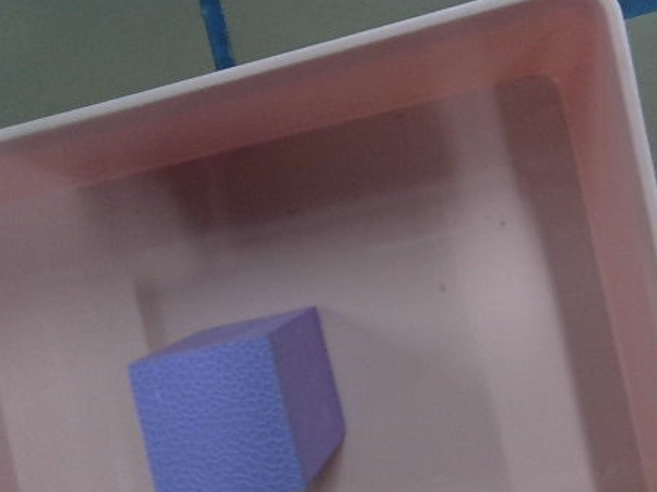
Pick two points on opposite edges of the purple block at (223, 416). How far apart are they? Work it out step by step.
Physical span ≈ 8.3 cm
Edges: (144, 435), (337, 391)
Apparent span = √((337 − 144)² + (435 − 391)²) = 198 px
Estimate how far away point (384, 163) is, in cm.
31.3
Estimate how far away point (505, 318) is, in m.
0.307
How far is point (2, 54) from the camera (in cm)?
34.1
